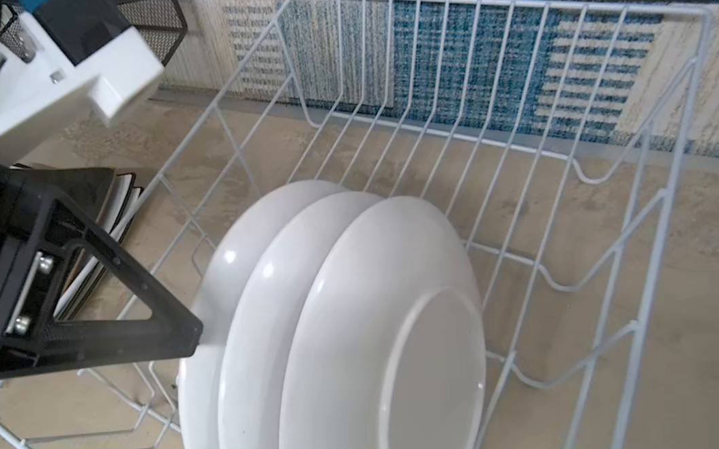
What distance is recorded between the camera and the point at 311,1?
499 millimetres

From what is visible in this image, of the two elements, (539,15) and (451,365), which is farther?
(539,15)

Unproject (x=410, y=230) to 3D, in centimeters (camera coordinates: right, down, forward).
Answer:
(2.3, 0.4, 24.4)

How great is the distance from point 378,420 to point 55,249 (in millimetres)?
148

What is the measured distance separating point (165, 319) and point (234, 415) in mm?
51

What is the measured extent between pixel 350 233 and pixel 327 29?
1.169ft

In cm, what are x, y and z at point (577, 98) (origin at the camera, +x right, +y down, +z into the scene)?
(19.2, -10.4, 49.2)

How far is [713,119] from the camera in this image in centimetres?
47.0

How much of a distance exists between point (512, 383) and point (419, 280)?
16.7 centimetres

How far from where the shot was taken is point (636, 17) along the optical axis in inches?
17.07

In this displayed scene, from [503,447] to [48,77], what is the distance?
336 millimetres

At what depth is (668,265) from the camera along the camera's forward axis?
0.405m

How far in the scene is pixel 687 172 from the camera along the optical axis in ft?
1.495

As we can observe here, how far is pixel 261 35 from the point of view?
21.12 inches

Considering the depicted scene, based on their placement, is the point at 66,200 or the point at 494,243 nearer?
the point at 66,200

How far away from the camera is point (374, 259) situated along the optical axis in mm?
218

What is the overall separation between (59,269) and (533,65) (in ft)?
1.458

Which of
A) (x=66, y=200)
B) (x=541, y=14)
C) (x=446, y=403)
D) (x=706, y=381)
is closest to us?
(x=66, y=200)

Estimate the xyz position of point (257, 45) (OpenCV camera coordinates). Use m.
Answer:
(-0.124, -0.196, 0.555)

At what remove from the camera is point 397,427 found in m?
0.212

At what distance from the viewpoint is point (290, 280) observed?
208 mm

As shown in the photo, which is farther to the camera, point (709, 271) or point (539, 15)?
point (539, 15)

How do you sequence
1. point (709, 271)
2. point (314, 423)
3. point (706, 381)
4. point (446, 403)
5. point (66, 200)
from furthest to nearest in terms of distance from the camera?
point (709, 271) > point (706, 381) > point (446, 403) > point (314, 423) > point (66, 200)
